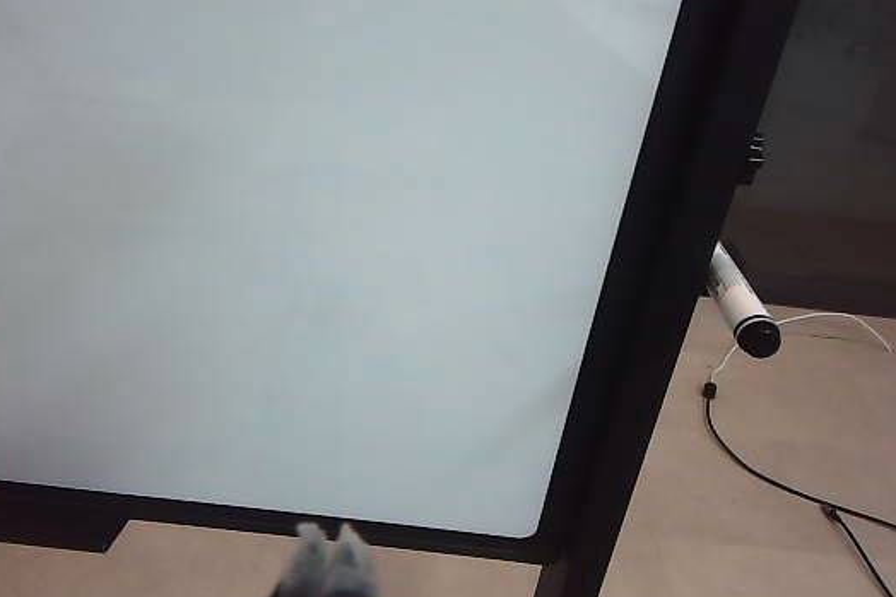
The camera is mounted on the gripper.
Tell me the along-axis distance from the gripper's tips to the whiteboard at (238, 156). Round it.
24 centimeters
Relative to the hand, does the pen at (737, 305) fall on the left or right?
right
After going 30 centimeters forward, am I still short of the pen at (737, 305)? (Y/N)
N
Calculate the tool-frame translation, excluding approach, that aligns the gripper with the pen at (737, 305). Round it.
14 centimeters to the right, 10 centimeters down
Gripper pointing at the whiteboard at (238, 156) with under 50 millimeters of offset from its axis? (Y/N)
N
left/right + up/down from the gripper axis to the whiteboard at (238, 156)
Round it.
6 centimeters to the left, 5 centimeters down
